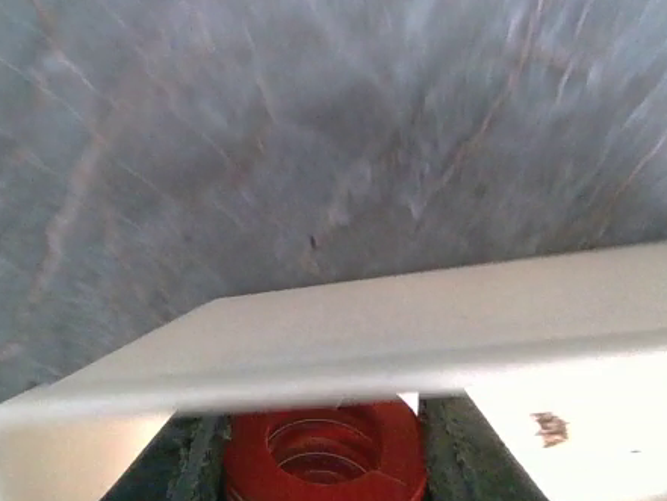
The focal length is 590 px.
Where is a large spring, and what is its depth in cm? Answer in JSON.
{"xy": [359, 456], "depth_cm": 9.5}
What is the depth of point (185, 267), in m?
0.155
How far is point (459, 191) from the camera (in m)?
0.139
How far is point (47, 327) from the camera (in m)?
0.166
